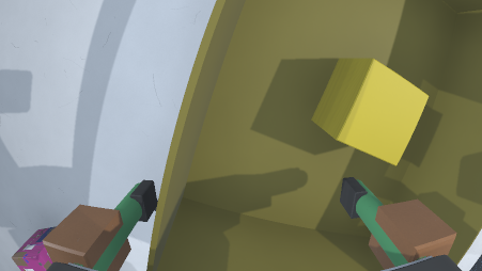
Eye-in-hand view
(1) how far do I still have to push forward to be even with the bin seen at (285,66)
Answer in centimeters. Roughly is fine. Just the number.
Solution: 3
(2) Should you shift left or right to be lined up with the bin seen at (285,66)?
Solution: right
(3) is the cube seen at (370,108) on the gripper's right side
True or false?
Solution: true
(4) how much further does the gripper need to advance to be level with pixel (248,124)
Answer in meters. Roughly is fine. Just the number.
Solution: 0.03
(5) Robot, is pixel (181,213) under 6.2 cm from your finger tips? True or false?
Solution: true
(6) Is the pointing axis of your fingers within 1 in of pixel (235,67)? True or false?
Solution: false
